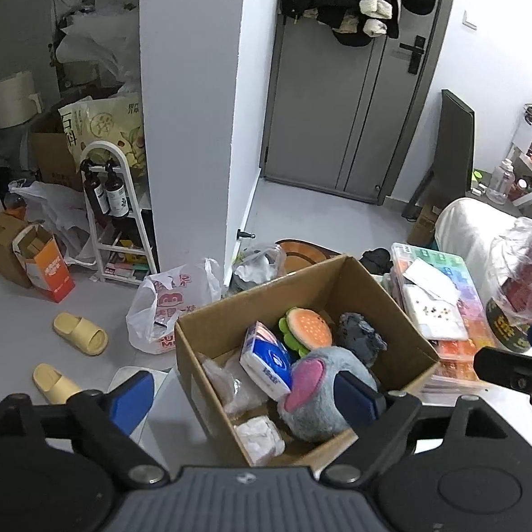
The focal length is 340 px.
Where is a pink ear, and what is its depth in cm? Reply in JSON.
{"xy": [307, 383], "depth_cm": 28.2}
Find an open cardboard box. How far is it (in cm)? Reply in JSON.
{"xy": [199, 392], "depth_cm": 26.9}
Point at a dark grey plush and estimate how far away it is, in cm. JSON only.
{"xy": [359, 338], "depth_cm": 34.7}
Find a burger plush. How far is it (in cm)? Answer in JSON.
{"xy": [307, 329], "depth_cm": 34.6}
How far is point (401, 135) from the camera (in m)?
1.51
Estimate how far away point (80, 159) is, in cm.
86.3
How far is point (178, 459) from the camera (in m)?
0.30
